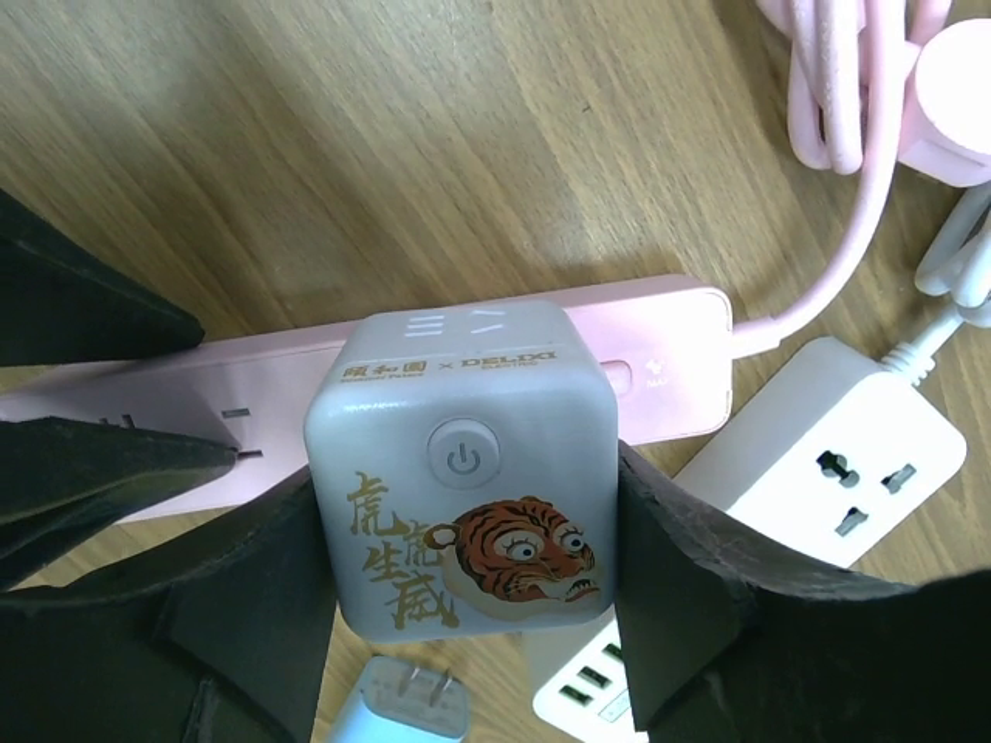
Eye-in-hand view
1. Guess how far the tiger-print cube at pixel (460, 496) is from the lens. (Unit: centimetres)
The tiger-print cube at pixel (460, 496) sits about 11cm away.
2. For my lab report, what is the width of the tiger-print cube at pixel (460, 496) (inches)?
2in wide.
